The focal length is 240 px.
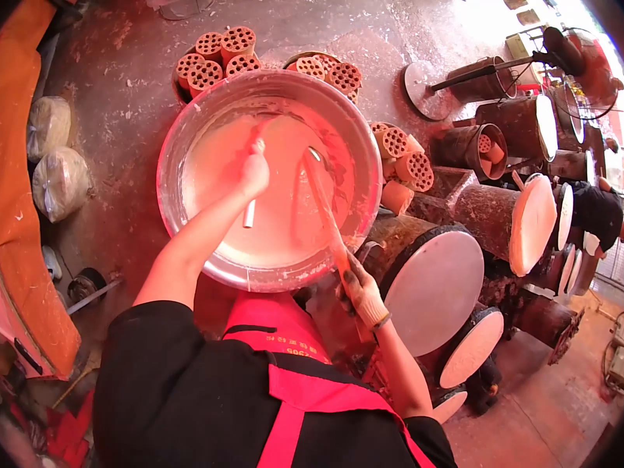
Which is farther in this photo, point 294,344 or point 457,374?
point 457,374

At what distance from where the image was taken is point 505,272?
1492 millimetres

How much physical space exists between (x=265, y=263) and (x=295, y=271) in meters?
0.110

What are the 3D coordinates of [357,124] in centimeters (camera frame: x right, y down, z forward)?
(11.0, -26.1, 52.1)

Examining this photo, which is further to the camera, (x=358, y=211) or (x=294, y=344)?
(x=358, y=211)

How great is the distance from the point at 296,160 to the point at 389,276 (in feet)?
1.247

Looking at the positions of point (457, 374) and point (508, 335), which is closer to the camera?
point (457, 374)

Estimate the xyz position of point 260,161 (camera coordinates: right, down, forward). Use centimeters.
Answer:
(-10.8, -15.3, 48.5)

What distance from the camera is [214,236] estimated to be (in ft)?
1.123

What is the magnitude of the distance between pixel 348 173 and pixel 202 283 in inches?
37.33

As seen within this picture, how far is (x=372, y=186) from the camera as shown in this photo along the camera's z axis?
22.57 inches

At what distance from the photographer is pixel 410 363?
1.276 ft

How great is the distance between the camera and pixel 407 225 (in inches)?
25.68

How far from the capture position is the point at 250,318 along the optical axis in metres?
0.511

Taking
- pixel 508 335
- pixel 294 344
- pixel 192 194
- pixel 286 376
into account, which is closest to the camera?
pixel 286 376

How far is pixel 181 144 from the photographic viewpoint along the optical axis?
0.458 m

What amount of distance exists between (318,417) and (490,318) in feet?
2.834

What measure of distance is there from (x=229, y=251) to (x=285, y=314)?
0.766 feet

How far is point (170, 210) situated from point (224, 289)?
82.9 cm

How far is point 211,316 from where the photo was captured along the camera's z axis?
1.241 metres

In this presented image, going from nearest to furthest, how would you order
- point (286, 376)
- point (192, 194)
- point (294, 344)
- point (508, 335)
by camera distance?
point (286, 376) → point (294, 344) → point (192, 194) → point (508, 335)

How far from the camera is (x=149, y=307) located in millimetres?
172

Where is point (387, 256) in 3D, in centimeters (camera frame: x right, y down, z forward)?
(19.5, 5.7, 59.9)
